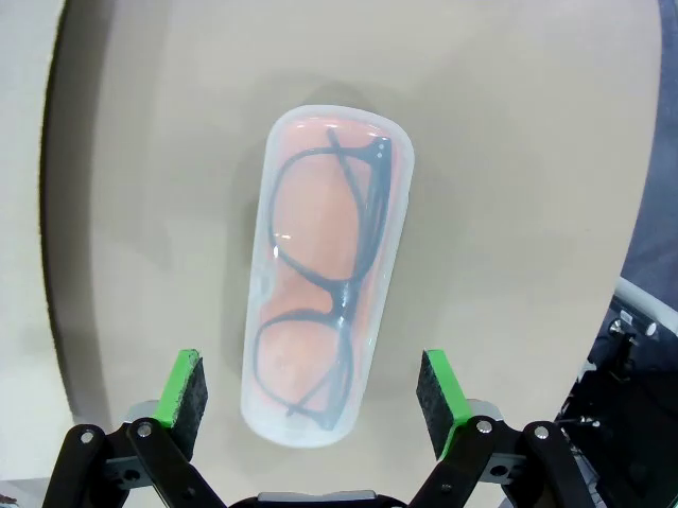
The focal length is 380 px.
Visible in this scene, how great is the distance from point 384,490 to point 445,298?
0.512 ft

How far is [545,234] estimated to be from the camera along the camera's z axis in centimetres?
18.9

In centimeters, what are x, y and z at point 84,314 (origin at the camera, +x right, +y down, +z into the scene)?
(-14.9, 3.5, 18.7)

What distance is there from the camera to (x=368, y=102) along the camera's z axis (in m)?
0.167

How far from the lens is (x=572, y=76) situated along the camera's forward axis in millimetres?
165

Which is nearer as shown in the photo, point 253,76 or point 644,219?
point 253,76

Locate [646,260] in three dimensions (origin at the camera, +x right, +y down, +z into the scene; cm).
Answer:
(124.7, 1.9, 119.7)

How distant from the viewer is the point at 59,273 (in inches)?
7.05

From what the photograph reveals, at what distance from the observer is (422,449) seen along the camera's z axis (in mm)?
228

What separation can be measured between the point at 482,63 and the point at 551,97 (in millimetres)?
43

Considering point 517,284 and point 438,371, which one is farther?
point 517,284

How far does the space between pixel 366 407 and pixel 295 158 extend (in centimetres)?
14.6

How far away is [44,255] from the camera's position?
0.175m

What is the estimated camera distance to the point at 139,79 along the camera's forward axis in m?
0.155

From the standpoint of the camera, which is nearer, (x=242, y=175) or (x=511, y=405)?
(x=242, y=175)

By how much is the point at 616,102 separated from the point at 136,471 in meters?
0.279

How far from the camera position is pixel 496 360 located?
21.0 centimetres
